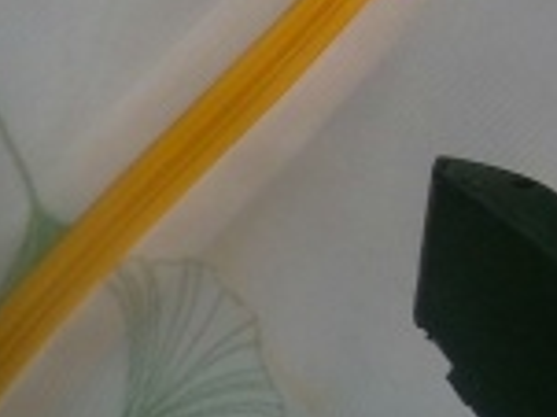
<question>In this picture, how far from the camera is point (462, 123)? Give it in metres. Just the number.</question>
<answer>0.182</answer>
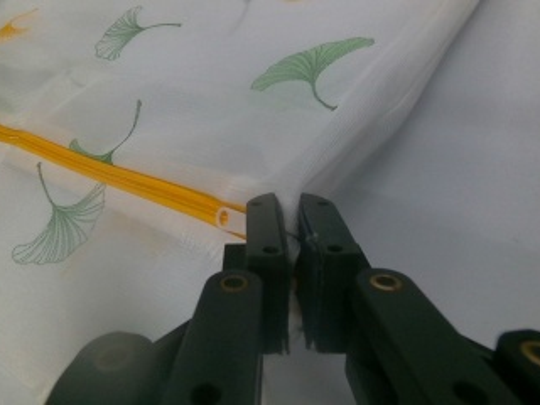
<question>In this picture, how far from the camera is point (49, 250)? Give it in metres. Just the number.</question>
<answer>0.171</answer>
